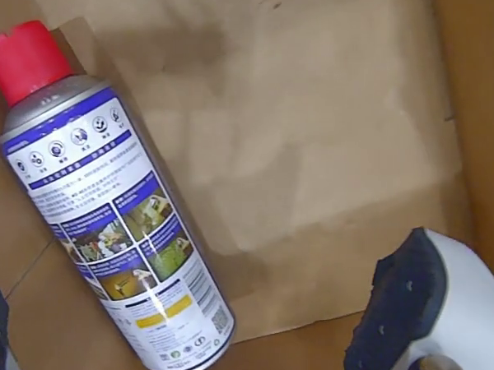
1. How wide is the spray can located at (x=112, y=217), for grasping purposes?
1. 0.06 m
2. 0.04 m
1
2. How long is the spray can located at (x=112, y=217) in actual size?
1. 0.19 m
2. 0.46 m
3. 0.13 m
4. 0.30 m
1
